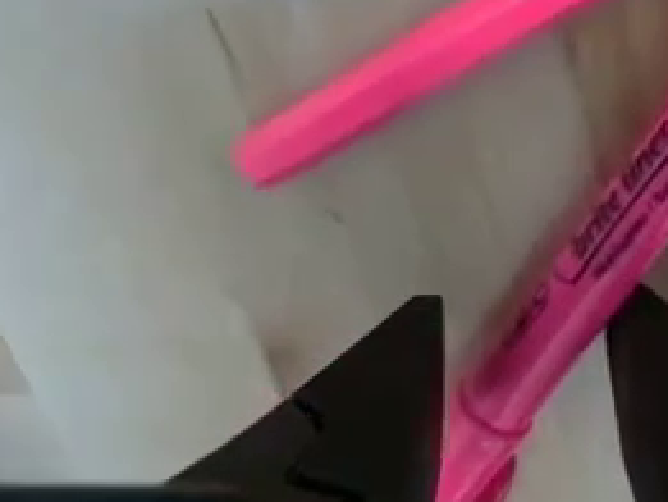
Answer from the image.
Comparing the spot at column 101, row 339 with the spot at column 518, row 62, the object at greater depth is the spot at column 101, row 339.
Looking at the spot at column 397, row 382 and the spot at column 502, row 285, the one further back is the spot at column 502, row 285.
The picture puts the spot at column 259, row 98 at a depth of 0.100 m.
As the crow flies, the spot at column 177, row 49 to the spot at column 259, row 98 is 0.011 m.
